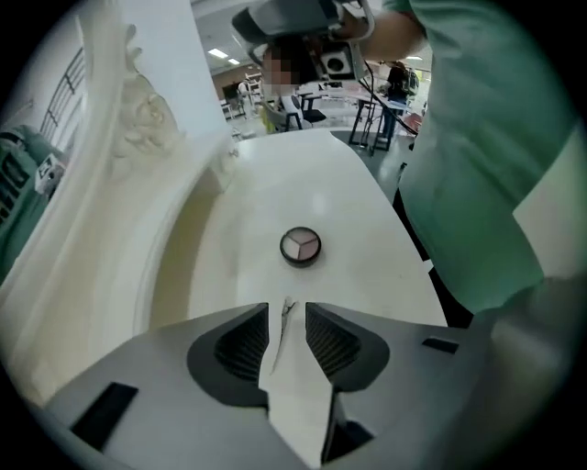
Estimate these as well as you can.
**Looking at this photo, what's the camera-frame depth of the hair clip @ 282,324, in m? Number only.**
0.130

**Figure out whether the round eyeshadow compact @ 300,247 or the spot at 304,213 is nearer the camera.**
round eyeshadow compact @ 300,247

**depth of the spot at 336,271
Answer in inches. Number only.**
6.1

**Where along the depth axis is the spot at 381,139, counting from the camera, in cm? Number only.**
189.1

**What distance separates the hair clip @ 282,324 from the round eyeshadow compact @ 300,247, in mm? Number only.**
87

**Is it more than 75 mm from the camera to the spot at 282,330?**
Yes

